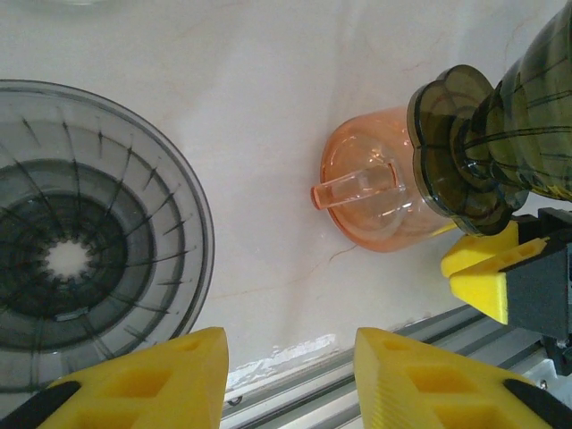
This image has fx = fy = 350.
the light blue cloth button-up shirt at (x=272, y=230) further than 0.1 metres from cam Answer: This photo doesn't show any light blue cloth button-up shirt.
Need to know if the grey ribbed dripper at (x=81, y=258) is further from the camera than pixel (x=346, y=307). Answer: No.
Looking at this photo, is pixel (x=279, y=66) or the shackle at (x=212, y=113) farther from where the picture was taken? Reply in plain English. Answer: I don't see the shackle anywhere in the frame.
